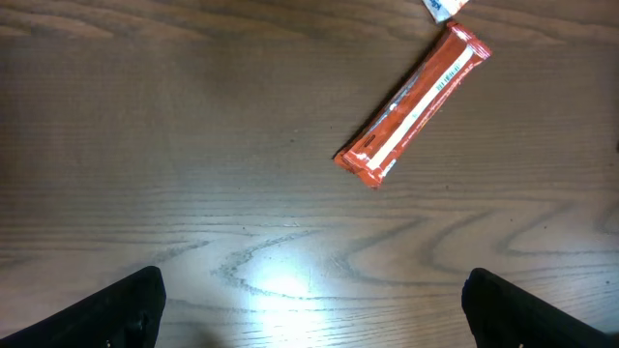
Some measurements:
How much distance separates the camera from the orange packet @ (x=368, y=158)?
The depth is 29.6 centimeters.
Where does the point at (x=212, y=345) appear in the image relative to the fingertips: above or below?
In the image, the point at (x=212, y=345) is below the fingertips.
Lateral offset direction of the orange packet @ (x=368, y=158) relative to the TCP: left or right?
Right.
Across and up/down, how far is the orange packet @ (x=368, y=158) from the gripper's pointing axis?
Shift 5.4 centimeters to the right and 4.4 centimeters down.
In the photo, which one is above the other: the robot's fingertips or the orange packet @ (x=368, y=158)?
In the photo, the orange packet @ (x=368, y=158) is above the robot's fingertips.
